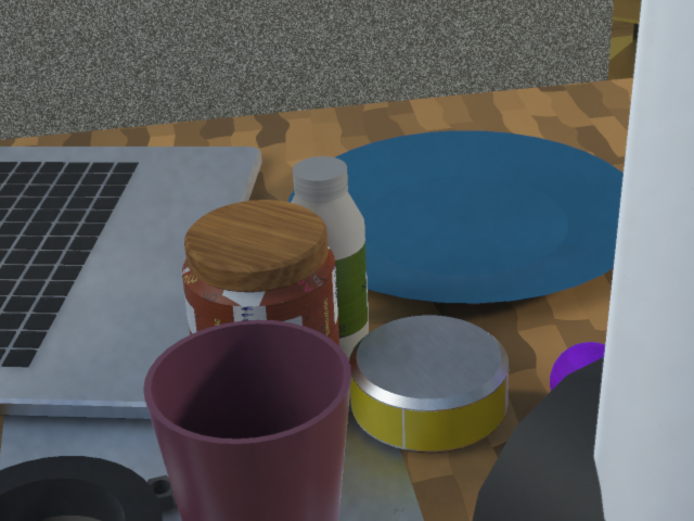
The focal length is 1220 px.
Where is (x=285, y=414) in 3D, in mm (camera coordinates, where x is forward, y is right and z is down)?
(556, -28, 70)

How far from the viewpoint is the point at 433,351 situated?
0.654 m

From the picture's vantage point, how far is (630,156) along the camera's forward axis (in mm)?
320

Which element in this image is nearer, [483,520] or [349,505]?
[483,520]

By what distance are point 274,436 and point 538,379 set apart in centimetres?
25.6

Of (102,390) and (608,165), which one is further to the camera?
(608,165)

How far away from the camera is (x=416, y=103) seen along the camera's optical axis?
1.026 metres

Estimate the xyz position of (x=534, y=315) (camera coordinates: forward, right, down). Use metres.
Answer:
(0.744, 0.114, 0.033)

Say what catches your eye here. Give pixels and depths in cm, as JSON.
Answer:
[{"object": "laptop", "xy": [31, 248], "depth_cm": 81.4}, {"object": "can", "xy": [428, 383], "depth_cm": 62.9}, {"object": "plate", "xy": [483, 215], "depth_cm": 84.6}]

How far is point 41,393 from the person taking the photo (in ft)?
2.213

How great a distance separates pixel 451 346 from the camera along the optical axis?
2.155 ft

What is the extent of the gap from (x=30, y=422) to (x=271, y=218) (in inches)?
7.01

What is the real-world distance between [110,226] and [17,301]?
0.339 feet

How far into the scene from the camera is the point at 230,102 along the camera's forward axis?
3.951ft

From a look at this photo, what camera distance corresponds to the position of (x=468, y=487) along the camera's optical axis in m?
0.613

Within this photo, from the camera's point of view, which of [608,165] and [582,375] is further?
[608,165]

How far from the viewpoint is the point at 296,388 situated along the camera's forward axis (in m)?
0.547
